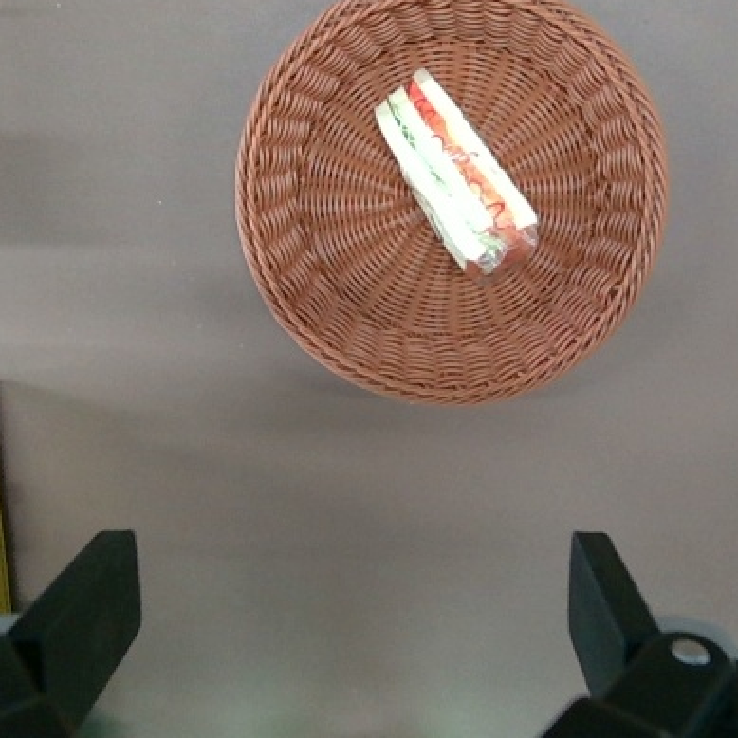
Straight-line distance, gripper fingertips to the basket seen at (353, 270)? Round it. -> Estimated at 0.40 meters.
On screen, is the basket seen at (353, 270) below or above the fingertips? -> The basket seen at (353, 270) appears above the fingertips in the 2D image.
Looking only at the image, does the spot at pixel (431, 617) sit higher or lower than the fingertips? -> In the image, the spot at pixel (431, 617) appears lower than the fingertips.
